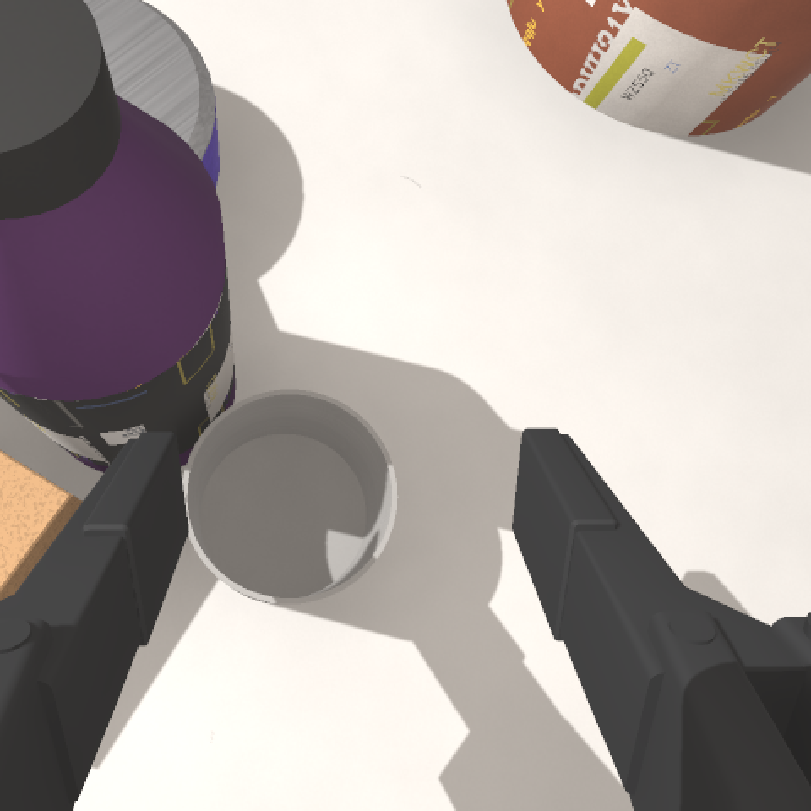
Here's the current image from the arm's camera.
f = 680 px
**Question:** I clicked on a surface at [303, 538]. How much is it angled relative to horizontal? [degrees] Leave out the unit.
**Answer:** 0

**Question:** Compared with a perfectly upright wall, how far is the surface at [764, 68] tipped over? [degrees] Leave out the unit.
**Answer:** 3

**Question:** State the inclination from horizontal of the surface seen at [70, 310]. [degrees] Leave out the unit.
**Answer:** 60

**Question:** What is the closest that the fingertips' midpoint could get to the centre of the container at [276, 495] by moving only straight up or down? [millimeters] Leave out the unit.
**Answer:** 10

